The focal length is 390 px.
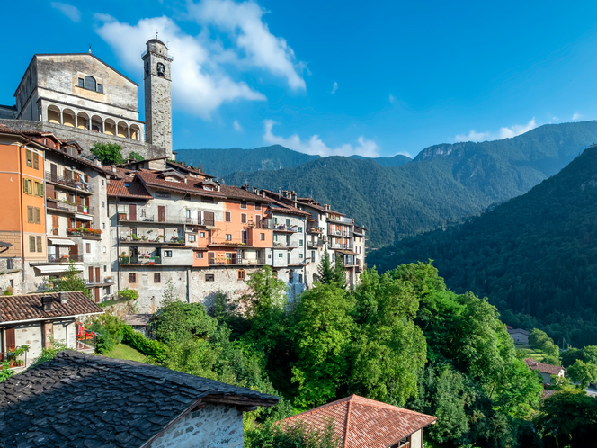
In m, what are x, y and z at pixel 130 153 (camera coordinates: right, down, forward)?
(-20.03, -8.16, 56.14)

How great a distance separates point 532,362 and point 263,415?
5917cm

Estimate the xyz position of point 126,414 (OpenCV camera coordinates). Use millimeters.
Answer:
(-3132, 3660, 7771)

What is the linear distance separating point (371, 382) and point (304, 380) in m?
5.34

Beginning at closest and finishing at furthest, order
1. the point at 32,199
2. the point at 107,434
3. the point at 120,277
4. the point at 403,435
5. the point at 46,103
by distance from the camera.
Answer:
the point at 107,434
the point at 403,435
the point at 32,199
the point at 120,277
the point at 46,103

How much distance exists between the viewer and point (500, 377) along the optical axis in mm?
33112

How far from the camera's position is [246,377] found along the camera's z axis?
88.1 ft

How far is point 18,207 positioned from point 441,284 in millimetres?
38474

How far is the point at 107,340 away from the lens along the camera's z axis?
2683 centimetres

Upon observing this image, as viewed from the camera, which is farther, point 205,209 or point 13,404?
point 205,209

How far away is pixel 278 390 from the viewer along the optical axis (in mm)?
29229

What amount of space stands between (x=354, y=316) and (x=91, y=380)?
1016 inches

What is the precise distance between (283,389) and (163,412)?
24652mm

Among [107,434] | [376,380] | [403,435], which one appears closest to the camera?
[107,434]

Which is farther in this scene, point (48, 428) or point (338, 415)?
point (338, 415)

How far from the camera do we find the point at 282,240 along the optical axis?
46062 mm

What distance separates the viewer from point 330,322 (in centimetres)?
2872

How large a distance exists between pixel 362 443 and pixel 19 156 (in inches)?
1077

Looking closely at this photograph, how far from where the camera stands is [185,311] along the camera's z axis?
33002 mm

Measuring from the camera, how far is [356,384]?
26890 millimetres

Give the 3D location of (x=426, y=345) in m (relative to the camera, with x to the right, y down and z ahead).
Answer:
(11.85, 11.23, 33.22)

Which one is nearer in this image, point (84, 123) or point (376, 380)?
point (376, 380)

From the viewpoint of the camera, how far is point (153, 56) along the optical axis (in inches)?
2651
